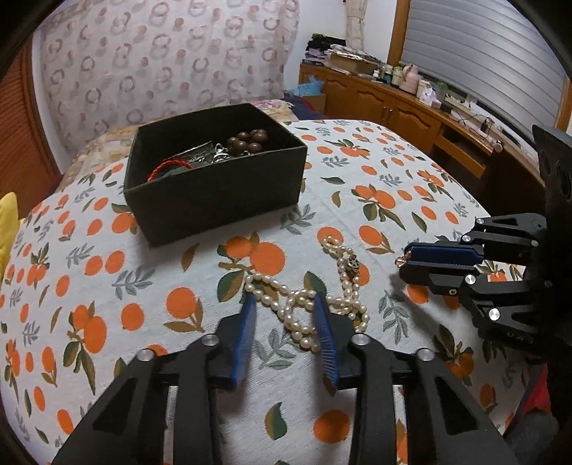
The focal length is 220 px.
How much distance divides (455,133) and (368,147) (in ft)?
3.814

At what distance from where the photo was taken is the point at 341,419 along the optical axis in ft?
0.293

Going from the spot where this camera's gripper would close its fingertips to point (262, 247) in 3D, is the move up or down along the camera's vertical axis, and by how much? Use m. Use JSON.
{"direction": "up", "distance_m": 0.032}

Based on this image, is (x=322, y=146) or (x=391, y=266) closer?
(x=391, y=266)

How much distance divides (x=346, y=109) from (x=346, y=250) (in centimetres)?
174.0

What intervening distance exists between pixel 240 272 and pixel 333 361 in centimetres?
8.9

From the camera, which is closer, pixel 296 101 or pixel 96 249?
pixel 96 249

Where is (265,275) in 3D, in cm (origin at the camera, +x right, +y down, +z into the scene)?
(-1.3, 2.0, 14.0)

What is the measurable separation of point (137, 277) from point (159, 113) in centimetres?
201.3

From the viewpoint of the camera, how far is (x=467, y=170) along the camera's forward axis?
0.981 metres

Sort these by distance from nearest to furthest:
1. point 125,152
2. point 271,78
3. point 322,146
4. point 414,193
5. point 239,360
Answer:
1. point 239,360
2. point 414,193
3. point 322,146
4. point 125,152
5. point 271,78

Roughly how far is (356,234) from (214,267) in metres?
0.114

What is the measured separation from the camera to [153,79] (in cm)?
117.5

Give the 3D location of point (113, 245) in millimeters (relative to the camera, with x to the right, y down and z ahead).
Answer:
(-145, 2, 144)

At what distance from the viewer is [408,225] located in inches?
7.42

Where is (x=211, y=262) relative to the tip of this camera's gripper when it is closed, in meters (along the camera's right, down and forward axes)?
(-0.051, -0.022, 0.016)

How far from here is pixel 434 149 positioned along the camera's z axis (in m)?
1.010

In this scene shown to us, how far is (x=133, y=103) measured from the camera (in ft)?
4.045

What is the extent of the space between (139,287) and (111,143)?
1183mm

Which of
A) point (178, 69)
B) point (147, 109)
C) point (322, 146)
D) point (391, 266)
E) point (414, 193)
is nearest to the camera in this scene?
point (391, 266)

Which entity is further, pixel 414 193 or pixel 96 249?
pixel 414 193

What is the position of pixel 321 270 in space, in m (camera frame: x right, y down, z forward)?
(0.025, 0.019, 0.150)

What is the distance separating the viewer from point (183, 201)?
130 millimetres

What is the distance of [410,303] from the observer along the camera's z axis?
5.41 inches

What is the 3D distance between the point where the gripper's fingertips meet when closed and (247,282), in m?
0.027

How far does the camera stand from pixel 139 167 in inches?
5.83

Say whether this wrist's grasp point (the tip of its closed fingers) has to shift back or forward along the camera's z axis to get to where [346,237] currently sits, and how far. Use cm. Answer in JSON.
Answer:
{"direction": "forward", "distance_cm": 4.0}
